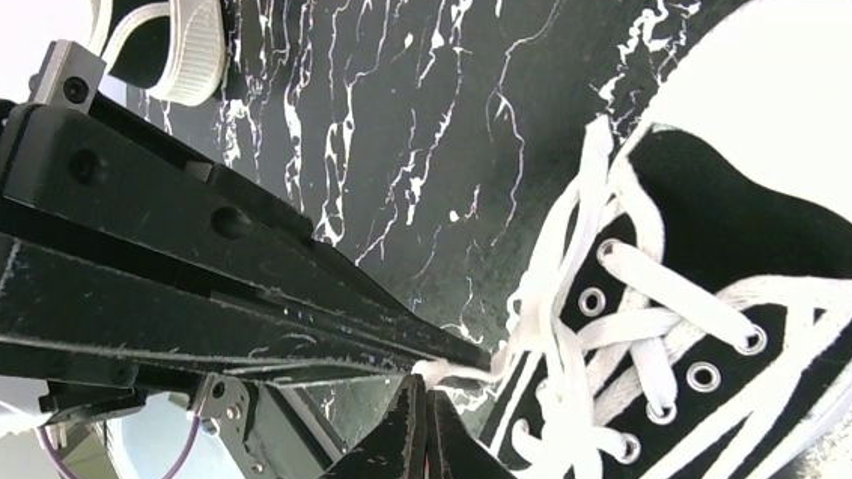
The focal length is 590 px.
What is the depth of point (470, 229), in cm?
28.7
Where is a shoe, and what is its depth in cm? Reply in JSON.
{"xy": [717, 309], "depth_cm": 15.6}
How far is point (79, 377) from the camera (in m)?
0.154
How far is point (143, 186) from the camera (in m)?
0.131
